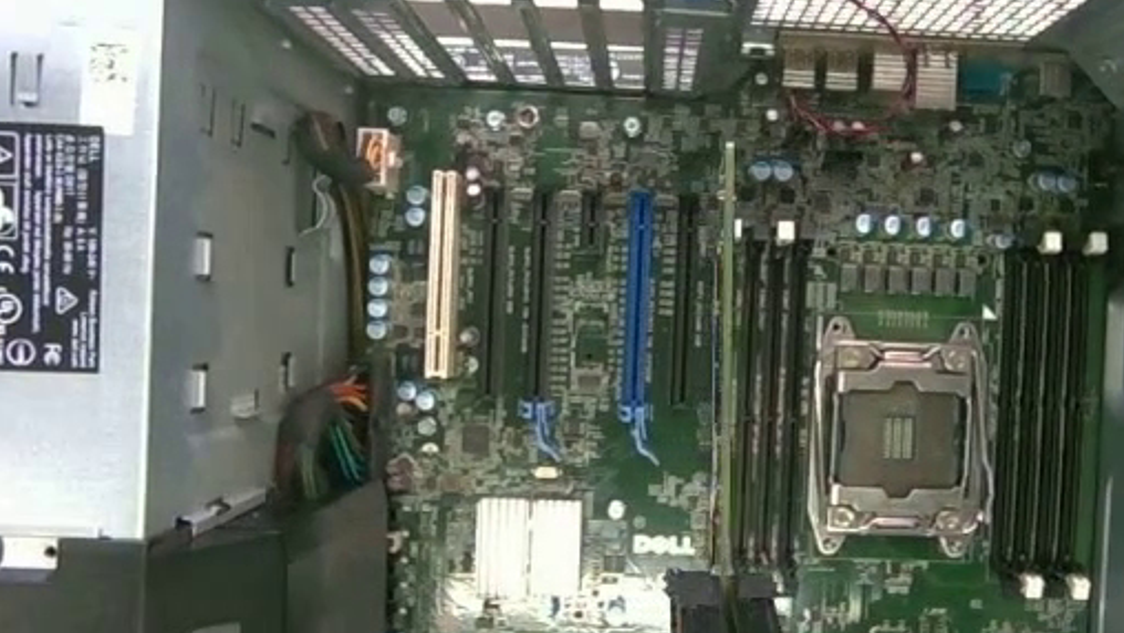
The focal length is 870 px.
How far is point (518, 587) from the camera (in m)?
0.368
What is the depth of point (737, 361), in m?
0.377
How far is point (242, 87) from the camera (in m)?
0.270
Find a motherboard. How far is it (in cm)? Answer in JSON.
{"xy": [695, 333], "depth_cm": 37.6}
